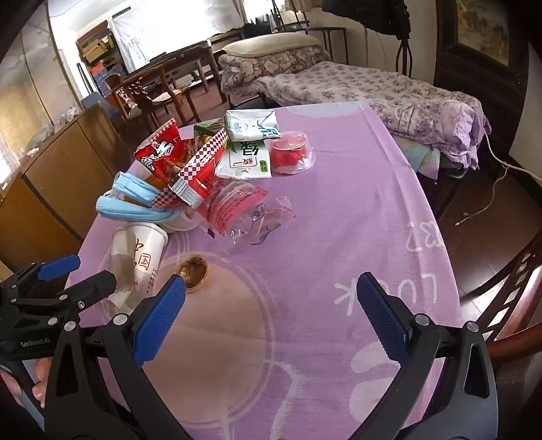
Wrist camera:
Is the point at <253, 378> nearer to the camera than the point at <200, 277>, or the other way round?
point at <253, 378>
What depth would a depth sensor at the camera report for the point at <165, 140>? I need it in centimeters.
16.4
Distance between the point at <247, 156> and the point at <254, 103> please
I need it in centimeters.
179.0
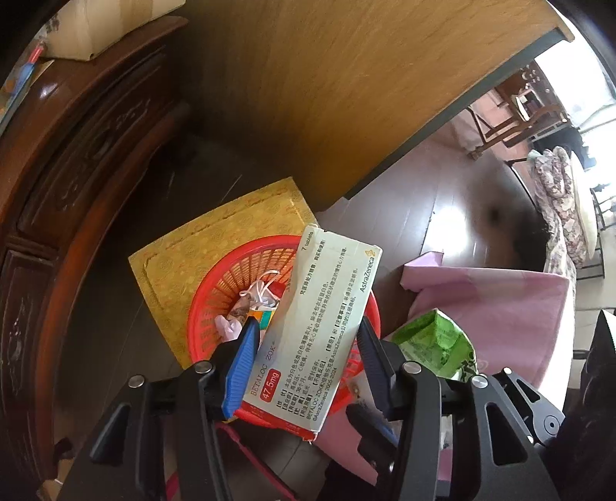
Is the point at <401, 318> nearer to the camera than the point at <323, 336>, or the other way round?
point at <323, 336>
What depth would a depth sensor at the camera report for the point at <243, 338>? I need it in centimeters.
10.0
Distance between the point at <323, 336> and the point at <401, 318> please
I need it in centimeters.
66.2
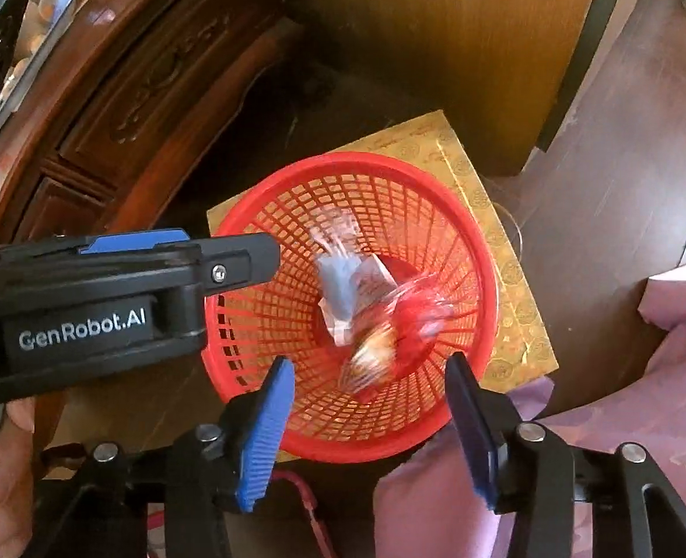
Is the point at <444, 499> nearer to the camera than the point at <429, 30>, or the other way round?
point at <444, 499>
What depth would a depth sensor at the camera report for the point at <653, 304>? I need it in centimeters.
42.2
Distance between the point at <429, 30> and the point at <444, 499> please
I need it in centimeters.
52.8
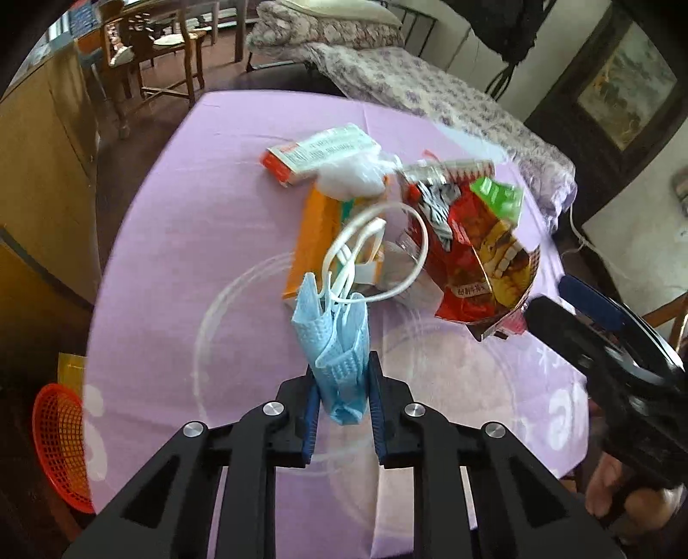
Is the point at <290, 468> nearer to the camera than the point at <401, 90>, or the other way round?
point at <290, 468>
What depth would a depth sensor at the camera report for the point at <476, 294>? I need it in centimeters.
12.8
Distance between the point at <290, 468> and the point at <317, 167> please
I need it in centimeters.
21.8
